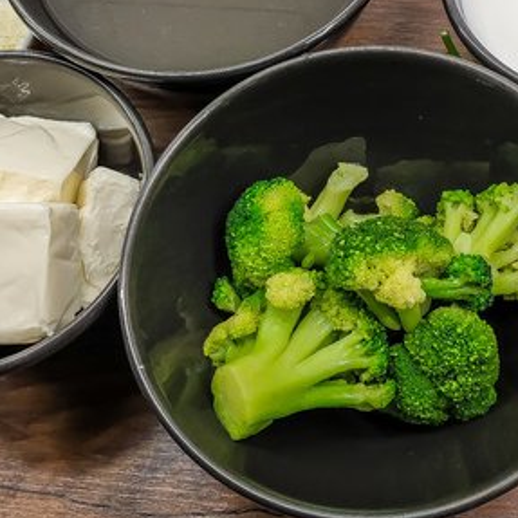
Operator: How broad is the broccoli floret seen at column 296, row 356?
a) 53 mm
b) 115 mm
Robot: a)
